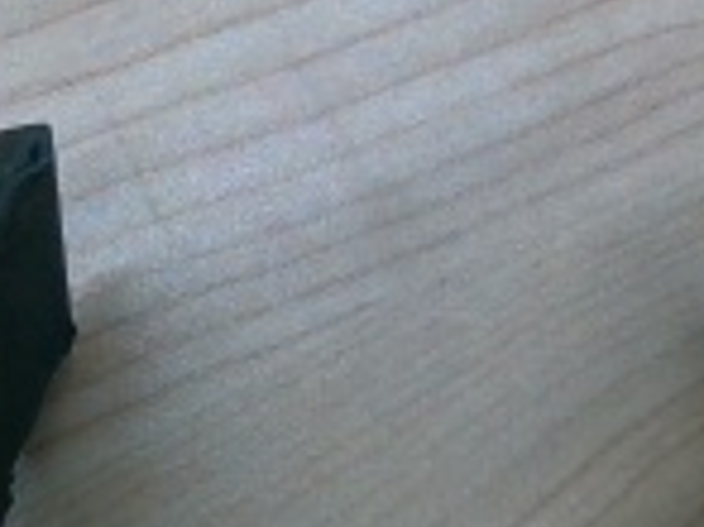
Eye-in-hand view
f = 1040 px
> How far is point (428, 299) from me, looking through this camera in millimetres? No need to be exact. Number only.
108
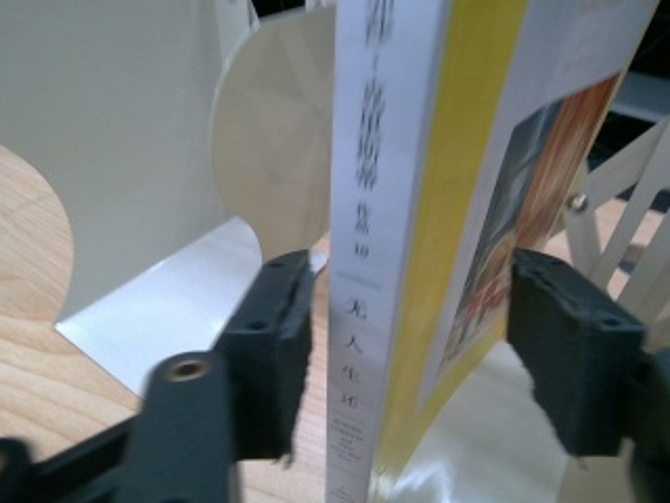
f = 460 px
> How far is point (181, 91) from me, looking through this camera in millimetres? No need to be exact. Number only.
259
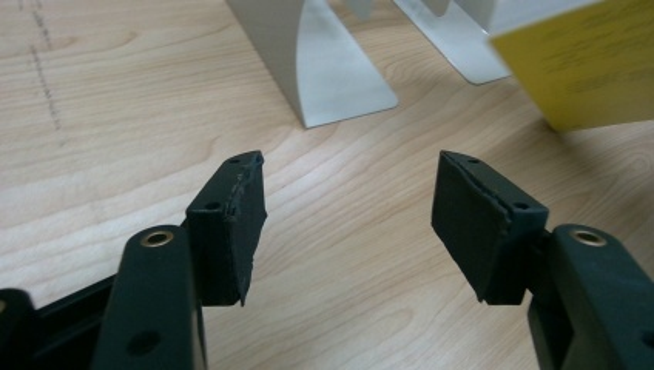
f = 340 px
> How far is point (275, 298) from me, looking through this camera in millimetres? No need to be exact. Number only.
156
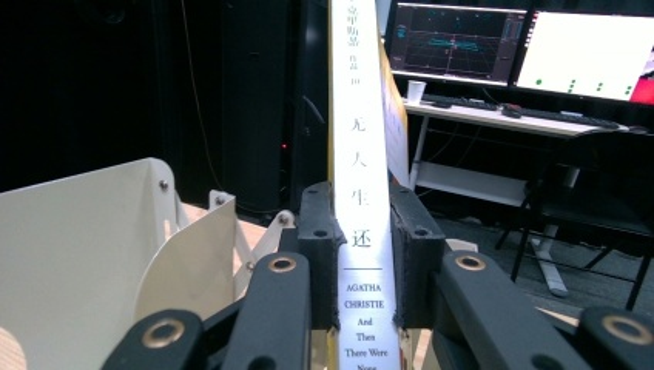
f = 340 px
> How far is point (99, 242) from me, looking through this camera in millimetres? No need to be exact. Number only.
252
